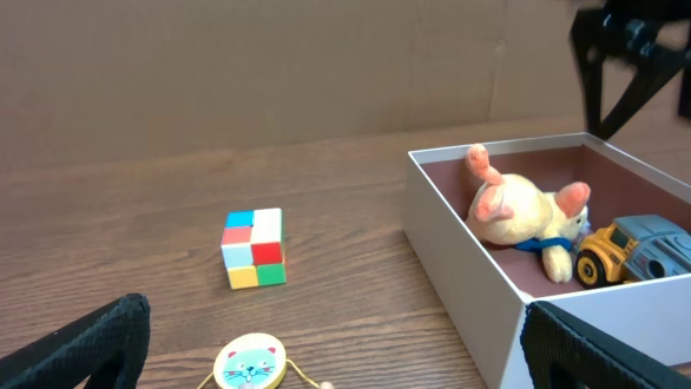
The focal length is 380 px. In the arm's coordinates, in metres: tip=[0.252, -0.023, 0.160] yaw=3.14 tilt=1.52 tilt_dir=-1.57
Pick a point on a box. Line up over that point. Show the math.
Box: at (656, 314)
Spot straight below the gripper: below the image
Error right in the image ≈ 0.185 m
Error up in the image ≈ 0.089 m
Image right, in the arm's axes = (cos(yaw), sin(yaw)) = (cos(3.14), sin(3.14)) = (-1.000, 0.002)
Image up, in the arm's axes = (-sin(yaw), cos(yaw)) = (-0.002, -1.000)
Move = error right × image right + error up × image up = 0.185 × (-1.000, 0.002) + 0.089 × (-0.002, -1.000) = (-0.185, -0.089) m
Goal = tip + move = (0.252, -0.023) + (-0.185, -0.089) = (0.067, -0.112) m
Distance to move = √((-0.185)² + (-0.089)²) = 0.205 m
Already lined up (within 0.02 m)? 0.205 ≥ 0.02, so no
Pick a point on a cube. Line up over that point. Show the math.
Cube: at (251, 235)
Spot straight below the gripper: below the image
Error right in the image ≈ -0.075 m
Error up in the image ≈ 0.193 m
Image right, in the arm's axes = (cos(yaw), sin(yaw)) = (cos(3.14), sin(3.14)) = (-1.000, 0.002)
Image up, in the arm's axes = (-sin(yaw), cos(yaw)) = (-0.002, -1.000)
Move = error right × image right + error up × image up = -0.075 × (-1.000, 0.002) + 0.193 × (-0.002, -1.000) = (0.075, -0.193) m
Goal = tip + move = (0.252, -0.023) + (0.075, -0.193) = (0.327, -0.216) m
Distance to move = √(0.075² + (-0.193)²) = 0.207 m
Already lined up (within 0.02 m)? 0.207 ≥ 0.02, so no
